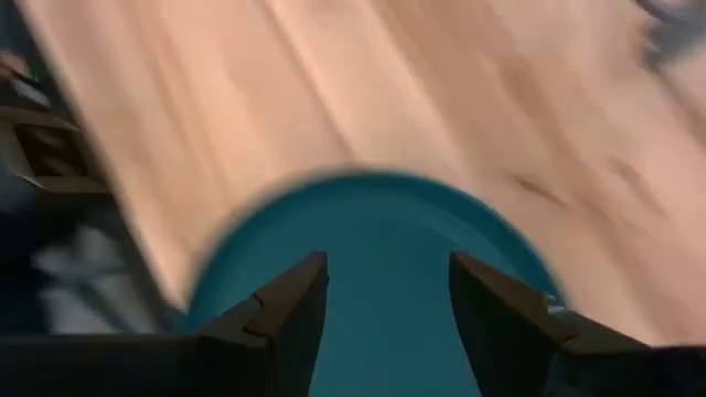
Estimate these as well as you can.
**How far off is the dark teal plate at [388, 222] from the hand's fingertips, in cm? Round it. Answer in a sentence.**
Right now, the dark teal plate at [388, 222] is 9 cm from the gripper tips.

